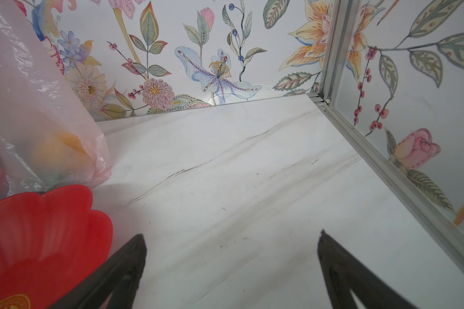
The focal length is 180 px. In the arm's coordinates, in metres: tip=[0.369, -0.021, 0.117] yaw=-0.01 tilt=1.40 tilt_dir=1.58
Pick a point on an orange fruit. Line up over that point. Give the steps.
Orange fruit: at (62, 149)
Spot straight below the gripper: (244, 307)
Offset right in the image ≈ -0.283 m
Offset up in the image ≈ 0.179 m
Image right, in the arm's axes = (cos(yaw), sin(yaw)) = (cos(-0.01), sin(-0.01)) = (1.000, -0.010)
Image up, in the arm's axes = (-sin(yaw), cos(yaw)) = (0.010, 1.000)
Move = offset right · image right + offset up · image up = -0.283 · (1.000, -0.010) + 0.179 · (0.010, 1.000) = (-0.281, 0.182) m
New position = tip + move = (0.369, -0.021) + (-0.281, 0.182) = (0.088, 0.161) m
Length of the move = √((-0.281)² + 0.182²) = 0.335 m
Lined up before moving (within 0.02 m)? 0.335 ≥ 0.02, so no
